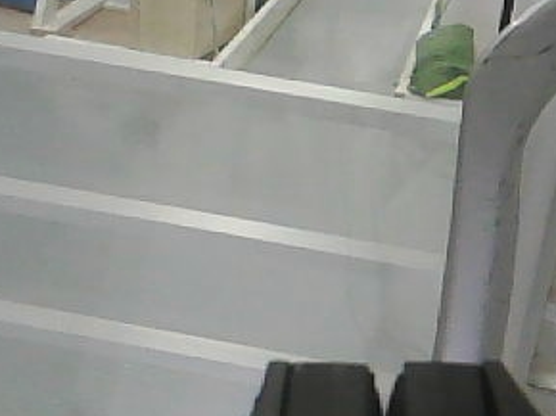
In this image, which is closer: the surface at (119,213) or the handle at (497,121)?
the handle at (497,121)
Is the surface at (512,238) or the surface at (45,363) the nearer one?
the surface at (512,238)
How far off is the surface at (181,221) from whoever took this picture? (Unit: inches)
~15.1 inches
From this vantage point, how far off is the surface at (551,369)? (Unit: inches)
~14.4 inches
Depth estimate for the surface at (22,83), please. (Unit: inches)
~14.9 inches
